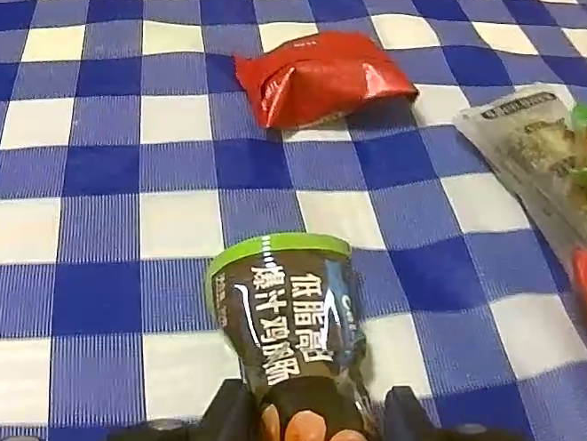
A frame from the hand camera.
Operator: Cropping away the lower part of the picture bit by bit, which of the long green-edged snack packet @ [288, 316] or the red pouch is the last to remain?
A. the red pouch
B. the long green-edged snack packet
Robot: A. the red pouch
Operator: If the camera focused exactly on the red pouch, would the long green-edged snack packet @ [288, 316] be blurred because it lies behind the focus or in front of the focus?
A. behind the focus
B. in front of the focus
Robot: B. in front of the focus
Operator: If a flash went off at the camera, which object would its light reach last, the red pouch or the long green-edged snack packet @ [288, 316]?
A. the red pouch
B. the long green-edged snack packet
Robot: A. the red pouch
